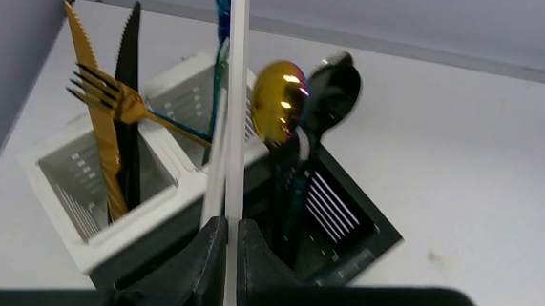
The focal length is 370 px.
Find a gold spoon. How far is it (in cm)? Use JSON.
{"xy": [280, 102], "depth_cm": 24.2}
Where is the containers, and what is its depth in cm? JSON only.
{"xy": [136, 221], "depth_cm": 25.3}
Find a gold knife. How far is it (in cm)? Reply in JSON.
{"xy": [98, 112], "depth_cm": 26.2}
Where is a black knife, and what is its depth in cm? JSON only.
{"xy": [128, 54], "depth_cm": 25.1}
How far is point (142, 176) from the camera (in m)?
0.309
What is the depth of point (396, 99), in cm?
45.8
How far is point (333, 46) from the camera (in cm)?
48.7
